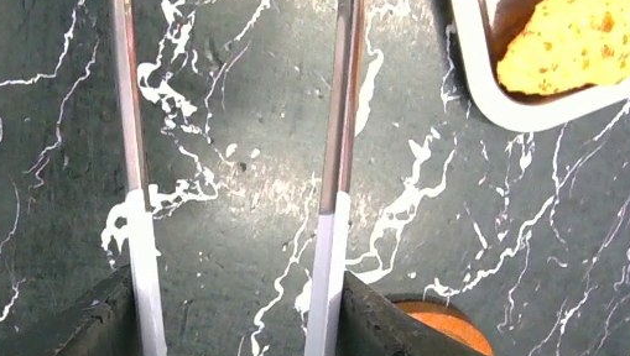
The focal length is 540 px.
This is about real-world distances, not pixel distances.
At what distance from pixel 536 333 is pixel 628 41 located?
169 mm

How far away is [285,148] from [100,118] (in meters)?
0.087

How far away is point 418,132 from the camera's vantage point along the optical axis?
0.892ft

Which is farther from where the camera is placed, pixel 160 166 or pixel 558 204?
pixel 558 204

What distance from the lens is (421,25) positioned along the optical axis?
0.837ft

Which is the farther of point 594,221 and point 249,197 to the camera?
point 594,221

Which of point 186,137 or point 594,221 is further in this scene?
point 594,221

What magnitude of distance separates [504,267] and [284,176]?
138 millimetres

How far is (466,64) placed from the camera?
0.254m

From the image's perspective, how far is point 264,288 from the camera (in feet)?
0.923

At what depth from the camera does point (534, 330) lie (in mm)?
328

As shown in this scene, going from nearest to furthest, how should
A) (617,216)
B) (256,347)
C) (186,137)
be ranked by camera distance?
(186,137) → (256,347) → (617,216)

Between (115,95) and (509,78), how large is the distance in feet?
0.584

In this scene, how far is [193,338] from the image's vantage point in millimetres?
282

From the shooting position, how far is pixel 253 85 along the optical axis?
9.70 inches

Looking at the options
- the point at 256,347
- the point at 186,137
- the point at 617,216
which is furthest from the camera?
the point at 617,216

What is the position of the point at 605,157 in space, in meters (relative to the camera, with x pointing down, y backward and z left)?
(-0.010, -0.299, -0.149)

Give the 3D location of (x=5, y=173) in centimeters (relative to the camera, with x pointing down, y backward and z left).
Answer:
(-0.3, -23.3, 14.4)

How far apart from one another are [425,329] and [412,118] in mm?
179

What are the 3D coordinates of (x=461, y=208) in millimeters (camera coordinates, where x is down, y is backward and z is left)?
(16, -291, -75)

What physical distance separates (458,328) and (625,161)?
0.123 metres

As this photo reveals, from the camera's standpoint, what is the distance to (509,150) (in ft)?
0.937

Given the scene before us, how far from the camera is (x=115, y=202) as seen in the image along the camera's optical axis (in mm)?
249
